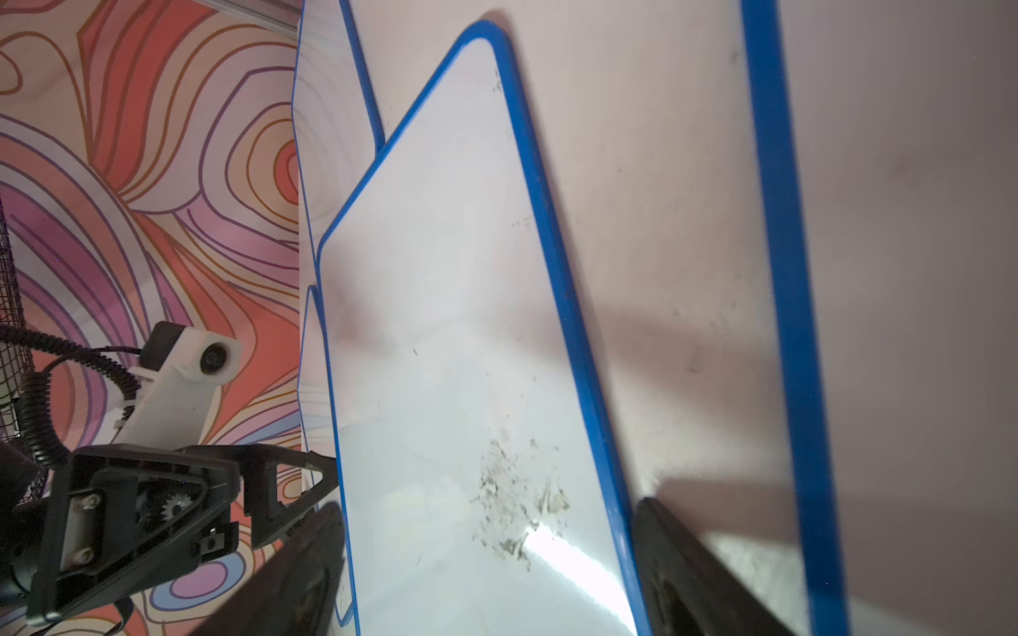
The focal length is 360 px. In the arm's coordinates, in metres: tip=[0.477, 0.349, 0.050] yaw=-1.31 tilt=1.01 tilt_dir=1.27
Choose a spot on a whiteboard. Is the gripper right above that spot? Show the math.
Whiteboard: at (485, 502)
Where the gripper would land: (588, 482)
Error right in the picture ≈ -0.057 m
Error up in the picture ≈ -0.028 m
Picture right, in the arm's axes = (cos(yaw), sin(yaw)) = (cos(-1.31), sin(-1.31)) = (0.258, -0.966)
Picture up, in the arm's axes = (-sin(yaw), cos(yaw)) = (0.966, 0.258)
Move = error right × picture right + error up × picture up = -0.057 × (0.258, -0.966) + (-0.028) × (0.966, 0.258) = (-0.042, 0.048) m
New position = tip + move = (0.477, 0.349) + (-0.042, 0.048) = (0.435, 0.397) m
Length of the move = √((-0.042)² + 0.048²) = 0.064 m
Lined up (within 0.02 m)? 0.064 ≥ 0.02, so no
